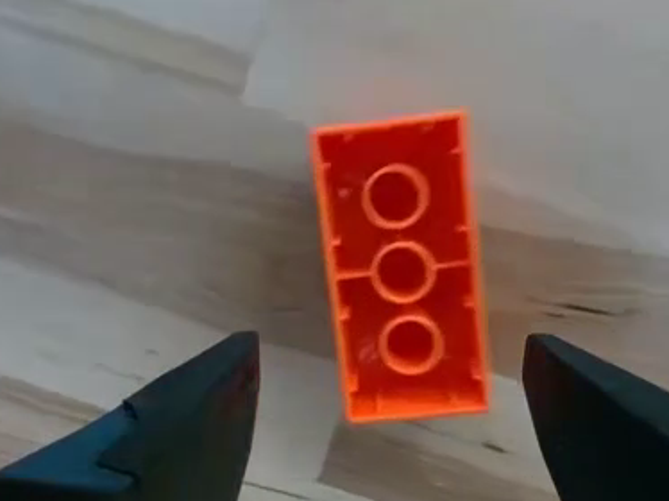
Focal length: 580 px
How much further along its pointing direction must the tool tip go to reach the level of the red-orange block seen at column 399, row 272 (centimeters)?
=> Approx. 1.9 cm.
